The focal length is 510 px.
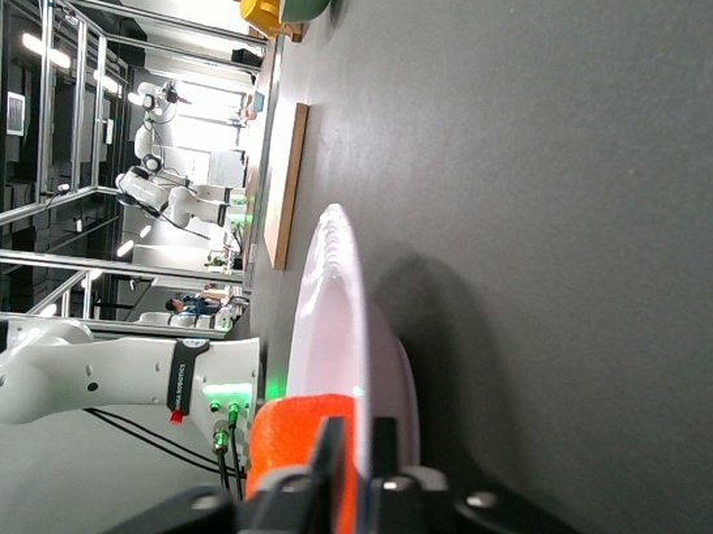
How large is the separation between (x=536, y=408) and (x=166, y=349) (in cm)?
80.0

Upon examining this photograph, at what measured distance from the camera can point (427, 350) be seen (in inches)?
8.04

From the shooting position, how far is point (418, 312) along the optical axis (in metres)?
0.219

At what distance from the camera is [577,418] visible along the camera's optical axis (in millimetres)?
114

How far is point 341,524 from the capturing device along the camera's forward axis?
151 mm

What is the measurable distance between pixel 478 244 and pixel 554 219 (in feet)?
0.137

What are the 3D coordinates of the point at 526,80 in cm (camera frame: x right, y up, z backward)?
(5.3, 5.8, -15.5)

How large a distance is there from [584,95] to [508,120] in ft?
0.124

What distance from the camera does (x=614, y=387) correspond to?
10.5 cm

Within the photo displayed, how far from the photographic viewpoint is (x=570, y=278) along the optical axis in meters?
0.123

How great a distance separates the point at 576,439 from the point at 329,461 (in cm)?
6.2

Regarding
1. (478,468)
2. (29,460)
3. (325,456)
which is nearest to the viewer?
(325,456)

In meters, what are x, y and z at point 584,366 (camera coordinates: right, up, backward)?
(0.053, -0.023, -0.114)

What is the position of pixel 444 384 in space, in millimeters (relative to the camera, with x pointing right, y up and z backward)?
(33, -43, -185)

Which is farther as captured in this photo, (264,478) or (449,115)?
(449,115)

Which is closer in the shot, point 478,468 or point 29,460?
point 478,468

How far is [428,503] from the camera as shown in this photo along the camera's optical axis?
11.1 cm

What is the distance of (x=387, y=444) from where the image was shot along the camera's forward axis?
0.449 ft

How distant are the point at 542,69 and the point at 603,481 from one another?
0.369 ft

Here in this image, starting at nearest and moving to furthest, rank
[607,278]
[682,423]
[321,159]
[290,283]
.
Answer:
1. [682,423]
2. [607,278]
3. [321,159]
4. [290,283]

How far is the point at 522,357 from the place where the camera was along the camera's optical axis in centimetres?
13.9

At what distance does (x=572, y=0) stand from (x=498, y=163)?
51mm

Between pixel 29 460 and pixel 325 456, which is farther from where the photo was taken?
pixel 29 460
